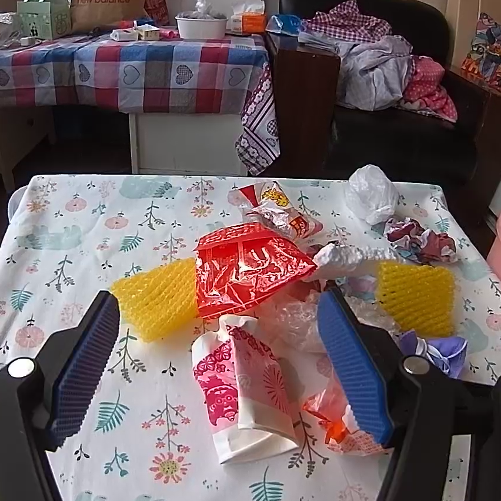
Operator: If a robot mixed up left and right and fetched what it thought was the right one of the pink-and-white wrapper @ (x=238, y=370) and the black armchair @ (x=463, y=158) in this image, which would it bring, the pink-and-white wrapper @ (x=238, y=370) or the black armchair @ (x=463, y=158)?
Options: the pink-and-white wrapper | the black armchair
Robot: the pink-and-white wrapper
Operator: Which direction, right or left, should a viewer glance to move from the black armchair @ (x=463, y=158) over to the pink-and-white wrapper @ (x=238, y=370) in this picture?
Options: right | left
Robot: left
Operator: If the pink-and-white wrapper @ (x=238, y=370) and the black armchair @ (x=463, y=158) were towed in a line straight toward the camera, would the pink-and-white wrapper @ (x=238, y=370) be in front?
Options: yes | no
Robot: yes
